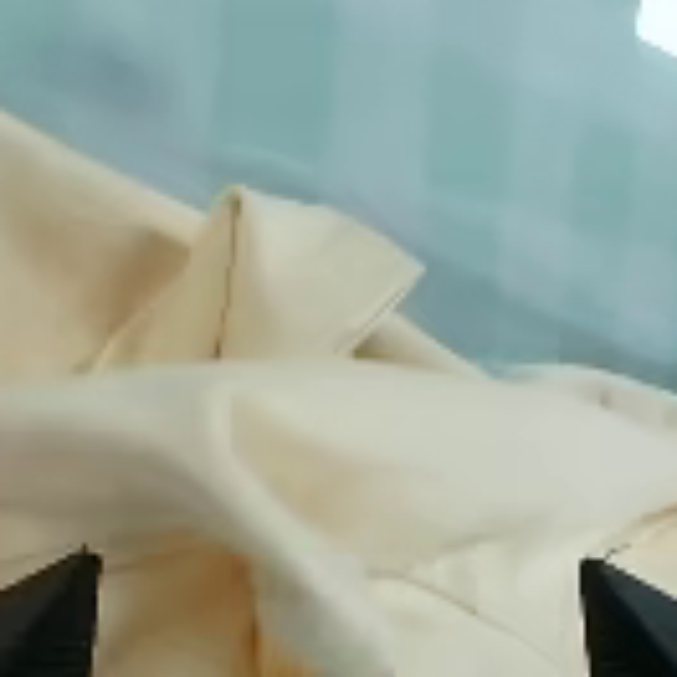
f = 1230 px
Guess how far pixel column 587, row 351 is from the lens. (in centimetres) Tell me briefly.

From where the picture was taken, pixel column 587, row 351 is about 40.0 cm away.

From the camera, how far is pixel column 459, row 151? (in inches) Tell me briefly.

The distance from the camera to pixel column 459, row 151 is 13.5 in.

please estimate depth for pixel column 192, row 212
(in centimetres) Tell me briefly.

Measured from the camera, pixel column 192, row 212 is 26.4 cm away.

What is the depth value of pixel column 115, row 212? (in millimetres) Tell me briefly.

In this image, the depth of pixel column 115, row 212 is roughly 245 mm.

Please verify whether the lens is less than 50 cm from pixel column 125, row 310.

Yep

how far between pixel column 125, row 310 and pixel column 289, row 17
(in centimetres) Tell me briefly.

The estimated distance from pixel column 289, row 17 to pixel column 125, row 310 is 8.5 cm.

